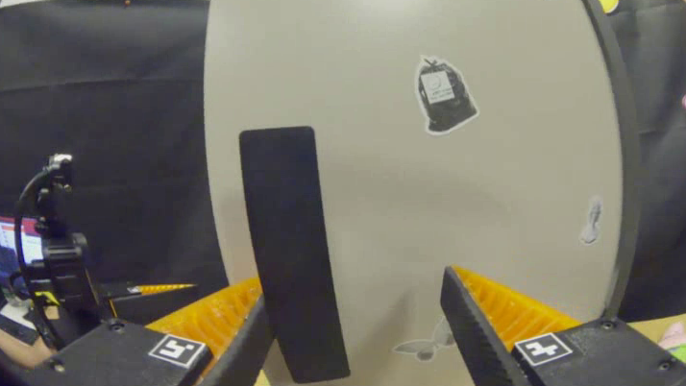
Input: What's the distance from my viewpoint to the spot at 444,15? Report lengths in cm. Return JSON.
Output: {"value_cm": 14.7}
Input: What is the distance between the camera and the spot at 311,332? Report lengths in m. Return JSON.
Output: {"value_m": 0.125}
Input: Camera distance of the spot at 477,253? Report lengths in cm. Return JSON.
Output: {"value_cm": 16.6}
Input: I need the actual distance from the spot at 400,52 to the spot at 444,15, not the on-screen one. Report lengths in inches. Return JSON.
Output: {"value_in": 1.8}
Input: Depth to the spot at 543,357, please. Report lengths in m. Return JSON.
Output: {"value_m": 0.061}
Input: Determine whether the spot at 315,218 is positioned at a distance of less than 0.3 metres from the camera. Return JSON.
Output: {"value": true}
